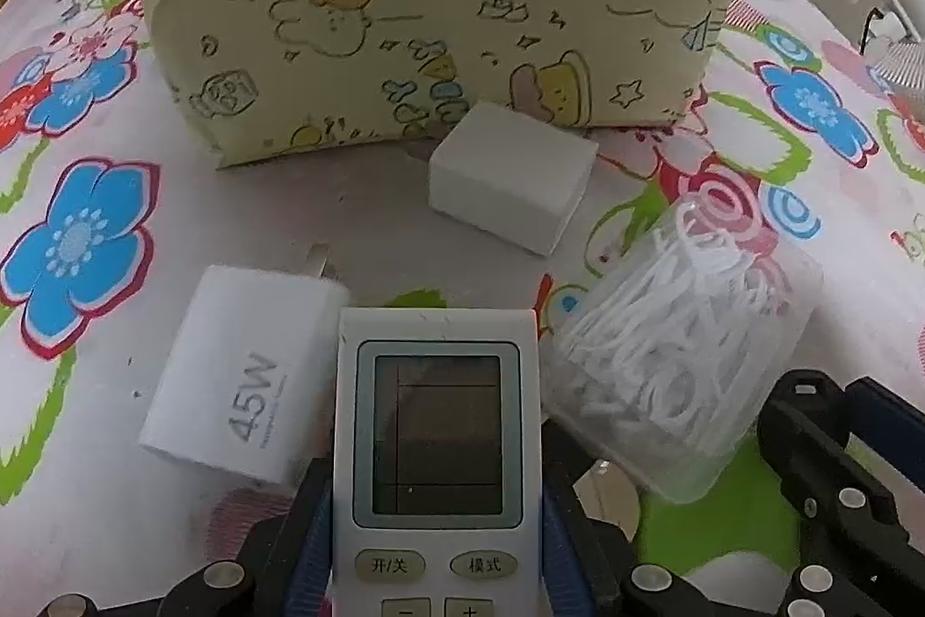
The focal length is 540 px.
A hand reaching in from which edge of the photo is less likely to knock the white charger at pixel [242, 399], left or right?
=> right
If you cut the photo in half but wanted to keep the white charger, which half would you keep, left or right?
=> left
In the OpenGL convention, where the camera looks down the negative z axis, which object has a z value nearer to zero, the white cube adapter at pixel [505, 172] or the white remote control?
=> the white remote control
